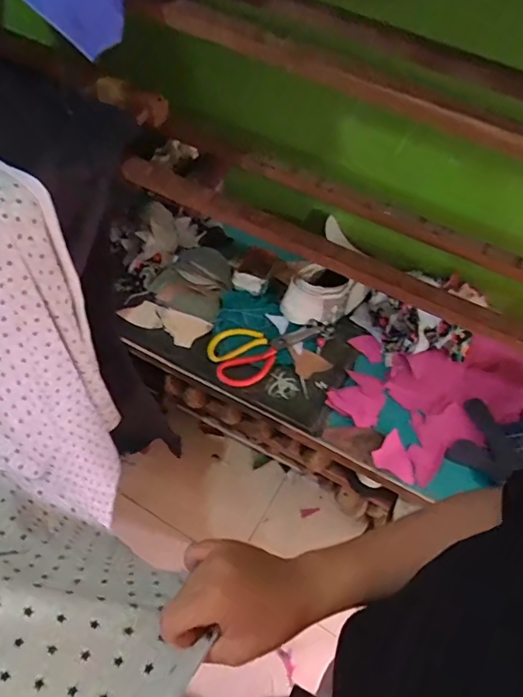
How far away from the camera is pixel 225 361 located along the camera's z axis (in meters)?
0.842

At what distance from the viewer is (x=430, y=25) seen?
0.671 m

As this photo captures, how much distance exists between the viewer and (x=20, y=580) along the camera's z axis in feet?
1.221

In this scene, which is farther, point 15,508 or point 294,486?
point 294,486

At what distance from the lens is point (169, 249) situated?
3.240 feet

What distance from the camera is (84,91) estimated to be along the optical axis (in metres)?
0.898

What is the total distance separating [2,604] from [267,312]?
2.062ft

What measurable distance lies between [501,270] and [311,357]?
0.339 m

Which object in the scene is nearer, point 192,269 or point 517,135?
point 517,135

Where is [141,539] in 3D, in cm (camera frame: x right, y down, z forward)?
(-30.5, 48.7, 124.2)

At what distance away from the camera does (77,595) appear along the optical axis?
0.369 m

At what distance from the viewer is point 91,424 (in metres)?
0.884

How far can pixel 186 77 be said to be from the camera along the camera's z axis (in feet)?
3.070

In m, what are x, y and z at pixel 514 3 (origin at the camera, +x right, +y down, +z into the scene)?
(0.241, -0.328, 0.464)

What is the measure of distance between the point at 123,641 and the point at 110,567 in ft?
0.390

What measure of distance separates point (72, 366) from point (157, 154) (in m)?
0.503

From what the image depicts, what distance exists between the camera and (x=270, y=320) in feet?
2.926

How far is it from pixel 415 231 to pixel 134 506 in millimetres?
982

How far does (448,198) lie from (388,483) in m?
0.591

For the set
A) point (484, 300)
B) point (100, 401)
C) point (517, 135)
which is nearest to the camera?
point (517, 135)

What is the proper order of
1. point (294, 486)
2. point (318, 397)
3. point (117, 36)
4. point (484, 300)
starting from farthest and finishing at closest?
point (294, 486)
point (484, 300)
point (318, 397)
point (117, 36)

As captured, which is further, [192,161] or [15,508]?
[192,161]

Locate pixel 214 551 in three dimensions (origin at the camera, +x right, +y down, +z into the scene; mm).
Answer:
(-35, 151, 363)
